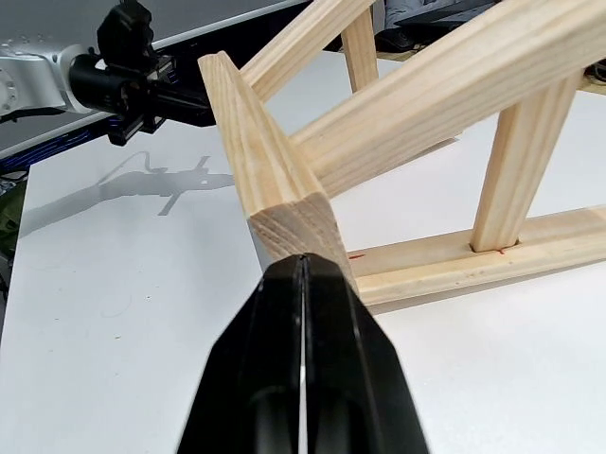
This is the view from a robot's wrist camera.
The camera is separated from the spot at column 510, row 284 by 20.5 cm.
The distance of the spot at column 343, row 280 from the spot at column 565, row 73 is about 12.3 cm.
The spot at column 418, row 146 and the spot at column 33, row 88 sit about 36.6 cm from each other.
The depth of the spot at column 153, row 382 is 20.6 cm.
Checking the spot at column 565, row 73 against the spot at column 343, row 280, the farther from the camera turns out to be the spot at column 565, row 73.
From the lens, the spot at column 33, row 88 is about 27.6 cm away.
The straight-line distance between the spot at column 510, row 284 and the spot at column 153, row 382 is 26.4 cm.
